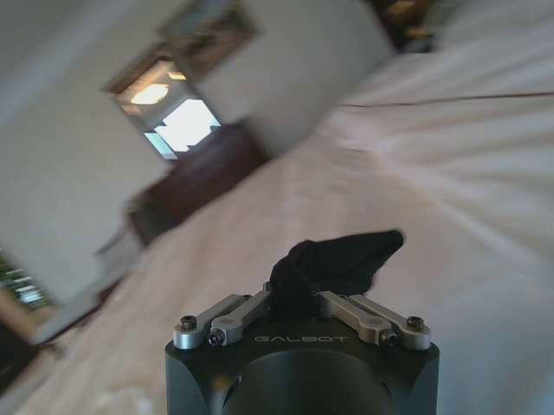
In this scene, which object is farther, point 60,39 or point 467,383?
point 60,39

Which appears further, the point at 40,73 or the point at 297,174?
the point at 40,73

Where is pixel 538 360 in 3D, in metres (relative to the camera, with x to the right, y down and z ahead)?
(0.203, 0.115, 0.258)

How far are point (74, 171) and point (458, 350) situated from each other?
4.095 metres

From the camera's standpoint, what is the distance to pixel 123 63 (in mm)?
3286

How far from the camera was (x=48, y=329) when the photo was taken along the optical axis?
327.8 cm

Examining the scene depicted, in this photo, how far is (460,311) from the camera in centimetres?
33.2

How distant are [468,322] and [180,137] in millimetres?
3503

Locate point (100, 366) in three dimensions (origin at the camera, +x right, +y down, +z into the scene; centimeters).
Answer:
(-41.7, 37.7, 81.4)

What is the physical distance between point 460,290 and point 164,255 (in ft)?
4.252

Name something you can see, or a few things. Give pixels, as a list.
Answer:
- black cloth (325, 260)

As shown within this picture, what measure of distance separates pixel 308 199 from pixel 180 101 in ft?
9.609

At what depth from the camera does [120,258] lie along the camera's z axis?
3793 mm

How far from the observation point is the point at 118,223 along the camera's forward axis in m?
3.832

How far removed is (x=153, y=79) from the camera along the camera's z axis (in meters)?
3.326

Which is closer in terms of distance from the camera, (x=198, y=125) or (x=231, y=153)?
(x=231, y=153)

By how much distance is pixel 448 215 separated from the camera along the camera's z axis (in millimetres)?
474

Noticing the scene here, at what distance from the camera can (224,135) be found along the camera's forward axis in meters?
3.055
